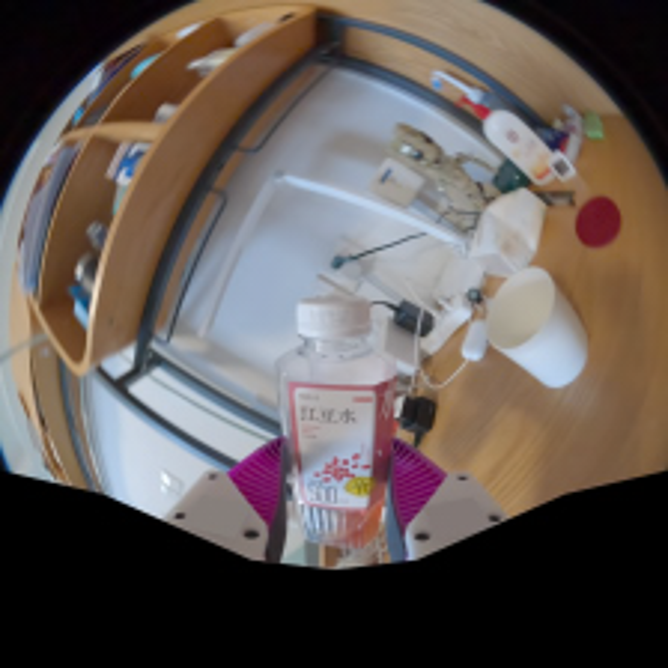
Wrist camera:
**In this picture, how far from the camera is the surface at column 168, row 287? [mm]**
About 412 mm from the camera.

**Do you think the surface at column 430, row 165 or the surface at column 177, row 454 is closer to the camera?**
Closer: the surface at column 430, row 165

**What is the distance between the camera and the surface at column 368, row 251? [mm]**
Somewhere near 414 mm.

**Quick sanity check: the surface at column 493, row 251 more than 610 mm out from the camera? Answer yes or no.**
No

**Which is the closer of the two, the surface at column 553, row 371 or the surface at column 532, row 427?**
It's the surface at column 553, row 371.

**What's the distance between the surface at column 168, row 287 and the surface at column 553, row 371? [mm]**
~564 mm

**How far from the surface at column 430, row 165 is the surface at column 493, row 251? [mm]**
About 168 mm, straight-line.

